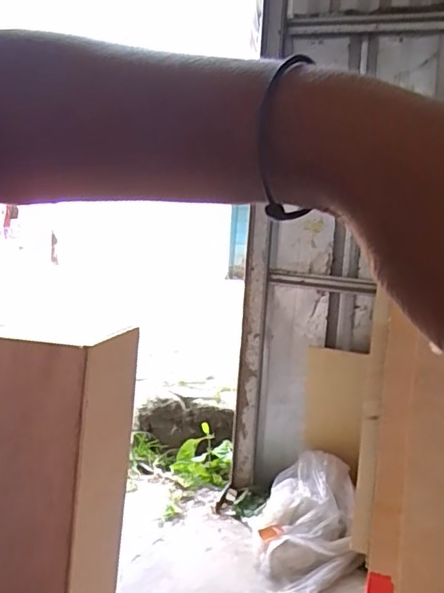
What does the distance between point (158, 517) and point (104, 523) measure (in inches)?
42.11

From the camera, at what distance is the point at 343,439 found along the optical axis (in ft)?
5.565

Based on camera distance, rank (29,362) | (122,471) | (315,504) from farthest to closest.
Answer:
(315,504) > (122,471) > (29,362)

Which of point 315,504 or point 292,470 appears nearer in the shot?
point 315,504

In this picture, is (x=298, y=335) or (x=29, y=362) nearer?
(x=29, y=362)

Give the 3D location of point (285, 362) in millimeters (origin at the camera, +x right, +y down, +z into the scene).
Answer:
(214, 220, 1822)

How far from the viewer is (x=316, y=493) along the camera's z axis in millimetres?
1573

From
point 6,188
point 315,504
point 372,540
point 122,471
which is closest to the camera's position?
point 6,188

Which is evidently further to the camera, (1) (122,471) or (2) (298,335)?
(2) (298,335)

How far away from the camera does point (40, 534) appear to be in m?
0.540

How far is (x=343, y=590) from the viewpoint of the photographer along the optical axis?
4.404 ft

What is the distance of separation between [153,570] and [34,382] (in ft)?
3.399

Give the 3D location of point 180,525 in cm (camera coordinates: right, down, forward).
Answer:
(-12.2, 66.8, 160.1)

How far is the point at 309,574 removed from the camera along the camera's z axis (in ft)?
4.574

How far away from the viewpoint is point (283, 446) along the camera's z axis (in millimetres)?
1804

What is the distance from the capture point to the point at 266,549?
1434 millimetres

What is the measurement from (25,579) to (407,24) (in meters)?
1.812

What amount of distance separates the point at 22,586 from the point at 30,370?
21.6 centimetres

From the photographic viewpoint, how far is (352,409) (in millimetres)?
1692

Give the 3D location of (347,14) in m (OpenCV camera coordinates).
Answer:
(0.412, -0.922, 1.732)

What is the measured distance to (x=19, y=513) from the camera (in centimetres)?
54.5

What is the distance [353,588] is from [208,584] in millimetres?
354

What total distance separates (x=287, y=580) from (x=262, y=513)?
0.253 meters
